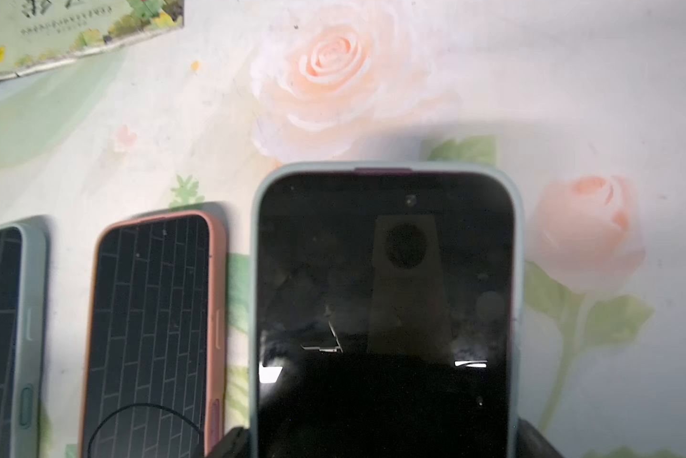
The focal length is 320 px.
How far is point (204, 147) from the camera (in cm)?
18.8
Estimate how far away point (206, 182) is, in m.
0.18
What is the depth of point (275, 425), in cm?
8.5
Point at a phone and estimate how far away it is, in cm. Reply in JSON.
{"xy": [383, 346], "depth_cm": 8.3}
